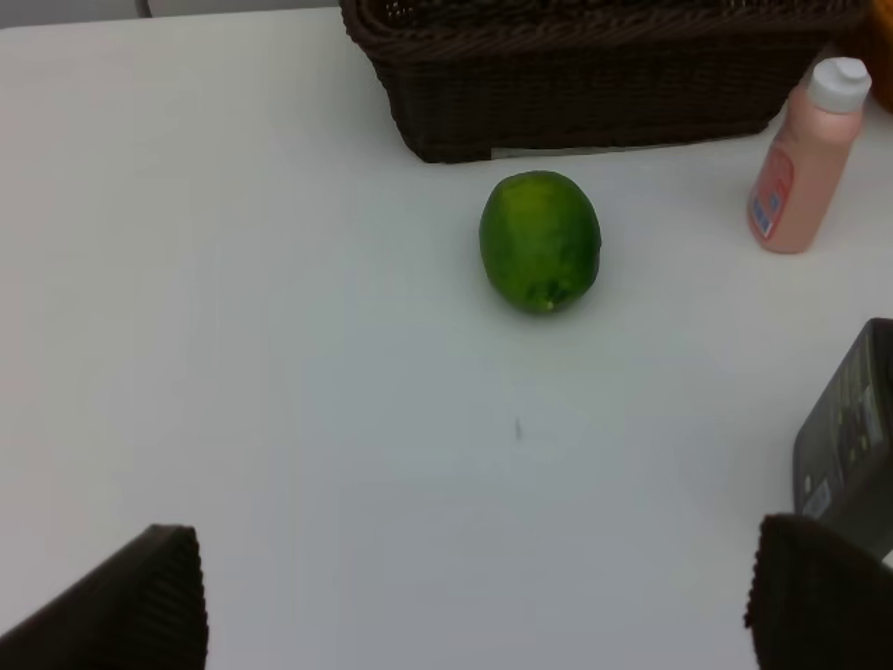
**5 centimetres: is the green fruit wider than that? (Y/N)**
Y

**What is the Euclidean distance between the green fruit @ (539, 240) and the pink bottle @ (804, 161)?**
14 centimetres

